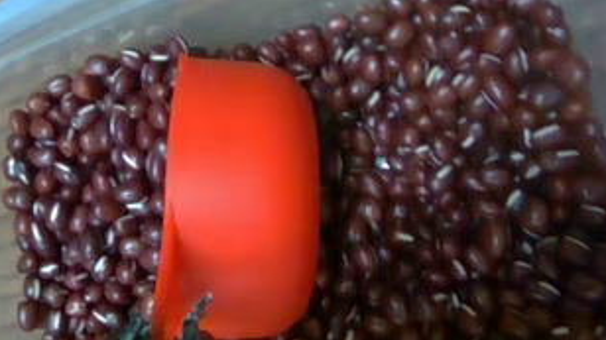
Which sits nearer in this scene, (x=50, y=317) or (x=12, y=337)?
(x=50, y=317)

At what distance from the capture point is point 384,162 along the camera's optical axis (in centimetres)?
14.5

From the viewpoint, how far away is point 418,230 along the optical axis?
0.14m

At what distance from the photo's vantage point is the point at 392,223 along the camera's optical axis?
5.70 inches

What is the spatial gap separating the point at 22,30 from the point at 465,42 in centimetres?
9.2

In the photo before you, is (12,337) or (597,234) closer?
(597,234)

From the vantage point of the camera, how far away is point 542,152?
139 millimetres

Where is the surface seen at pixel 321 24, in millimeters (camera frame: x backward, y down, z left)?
(-178, -40, -5)

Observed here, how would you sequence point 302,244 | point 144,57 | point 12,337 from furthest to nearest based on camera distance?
point 12,337, point 144,57, point 302,244

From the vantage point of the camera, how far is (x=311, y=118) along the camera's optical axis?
0.14 meters

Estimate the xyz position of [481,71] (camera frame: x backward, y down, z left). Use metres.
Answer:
(-0.140, -0.021, -0.036)

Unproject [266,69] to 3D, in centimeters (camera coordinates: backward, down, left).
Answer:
(-13.9, -2.2, 0.8)

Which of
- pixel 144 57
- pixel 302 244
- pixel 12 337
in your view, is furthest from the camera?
pixel 12 337

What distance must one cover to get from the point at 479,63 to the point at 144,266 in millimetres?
86

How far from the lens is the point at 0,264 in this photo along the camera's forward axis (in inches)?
8.24

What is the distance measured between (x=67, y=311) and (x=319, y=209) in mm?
68

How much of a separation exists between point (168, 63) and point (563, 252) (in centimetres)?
9.1

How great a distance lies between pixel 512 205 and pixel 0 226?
161mm

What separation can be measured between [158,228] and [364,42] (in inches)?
2.50

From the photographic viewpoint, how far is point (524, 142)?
13.9 cm

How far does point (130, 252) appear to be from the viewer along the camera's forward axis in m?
0.15

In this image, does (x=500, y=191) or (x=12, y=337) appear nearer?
(x=500, y=191)

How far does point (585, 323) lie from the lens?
0.446ft
